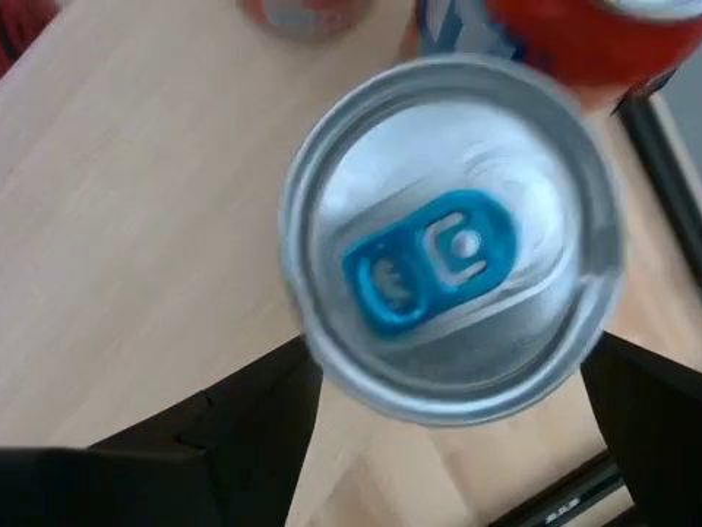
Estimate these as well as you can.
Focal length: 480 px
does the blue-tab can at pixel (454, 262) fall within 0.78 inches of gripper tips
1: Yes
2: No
2
